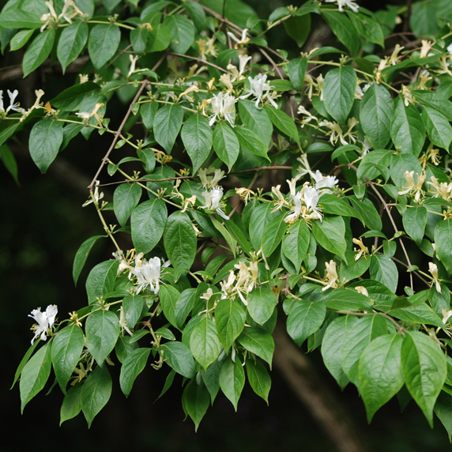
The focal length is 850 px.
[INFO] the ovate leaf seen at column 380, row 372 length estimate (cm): 6.2
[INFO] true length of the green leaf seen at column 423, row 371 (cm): 6.7
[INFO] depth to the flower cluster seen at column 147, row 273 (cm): 68.7
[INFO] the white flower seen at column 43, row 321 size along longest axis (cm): 3.7
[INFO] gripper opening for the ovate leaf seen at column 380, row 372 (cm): 3.2
